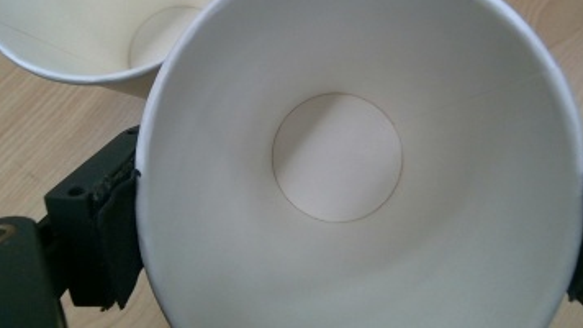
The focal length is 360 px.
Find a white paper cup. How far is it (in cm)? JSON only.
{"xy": [361, 150], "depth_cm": 14.5}
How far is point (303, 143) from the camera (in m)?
0.151
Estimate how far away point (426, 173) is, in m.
0.111
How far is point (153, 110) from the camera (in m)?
0.069
